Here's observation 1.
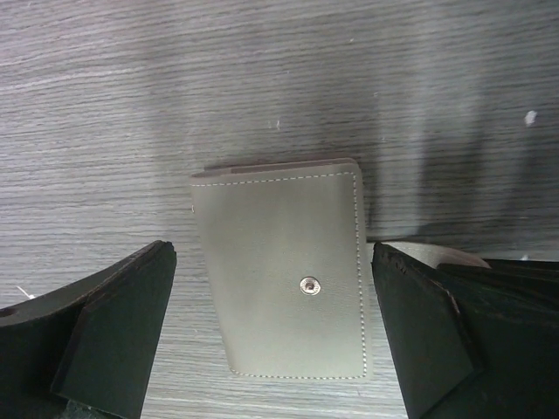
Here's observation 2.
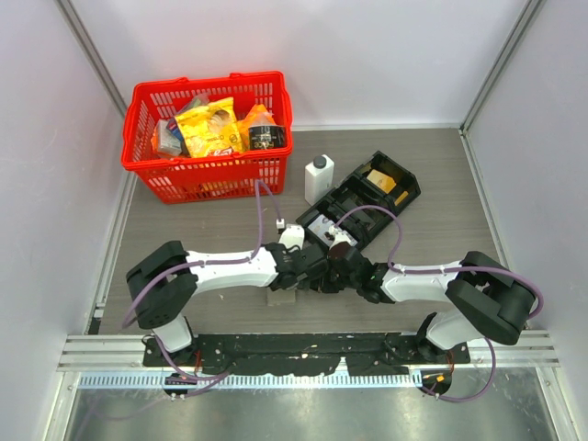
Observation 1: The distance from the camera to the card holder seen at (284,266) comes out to 15.0 centimetres.
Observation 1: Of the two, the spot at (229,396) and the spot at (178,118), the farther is the spot at (229,396).
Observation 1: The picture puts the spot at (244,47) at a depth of 14.4 centimetres.
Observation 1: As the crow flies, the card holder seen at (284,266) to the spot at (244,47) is 9.5 centimetres.
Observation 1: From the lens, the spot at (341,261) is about 14.5 centimetres away.
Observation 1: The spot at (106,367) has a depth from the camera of 8.9 centimetres.
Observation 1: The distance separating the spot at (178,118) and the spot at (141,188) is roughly 4.2 centimetres.
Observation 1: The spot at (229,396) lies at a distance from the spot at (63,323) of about 16.3 centimetres.
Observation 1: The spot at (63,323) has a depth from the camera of 7.2 centimetres.
